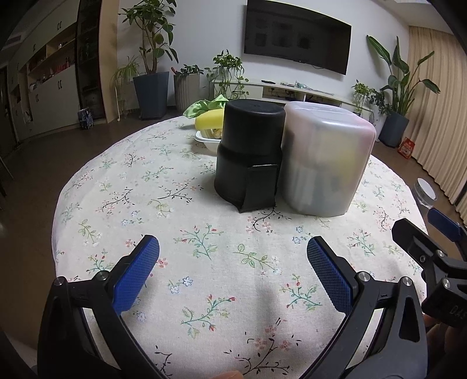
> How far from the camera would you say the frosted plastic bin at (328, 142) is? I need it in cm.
Approx. 15.5 centimeters.
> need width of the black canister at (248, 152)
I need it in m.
Approx. 0.075 meters.
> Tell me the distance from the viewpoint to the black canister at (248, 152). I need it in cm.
Approx. 18.7 centimeters.
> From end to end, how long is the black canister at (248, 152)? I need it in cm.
Approx. 13.1 centimeters.
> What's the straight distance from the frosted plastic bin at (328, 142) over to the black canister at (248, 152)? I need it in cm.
Approx. 8.3 centimeters.
